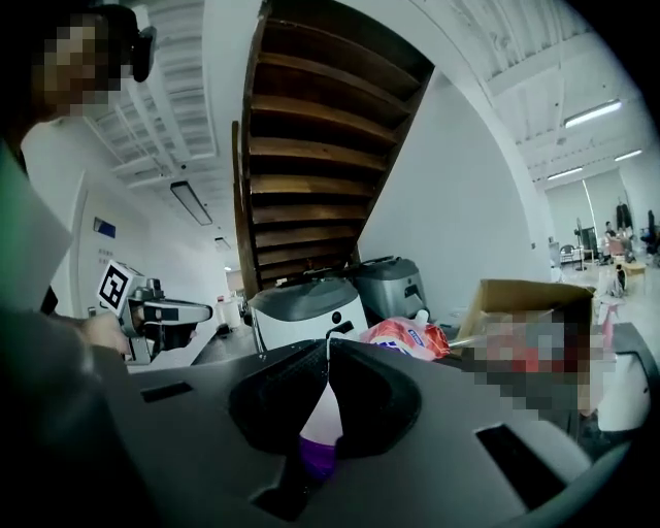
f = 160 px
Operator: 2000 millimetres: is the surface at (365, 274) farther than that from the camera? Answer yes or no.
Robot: no
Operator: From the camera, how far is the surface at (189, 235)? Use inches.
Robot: It's about 99.9 inches away.
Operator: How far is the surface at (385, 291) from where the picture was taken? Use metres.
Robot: That's 1.011 metres.
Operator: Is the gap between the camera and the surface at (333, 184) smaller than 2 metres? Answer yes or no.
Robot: yes
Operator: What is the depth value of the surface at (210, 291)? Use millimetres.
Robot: Looks like 3398 millimetres.
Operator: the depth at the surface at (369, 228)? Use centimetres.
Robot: Roughly 171.5 centimetres from the viewpoint.
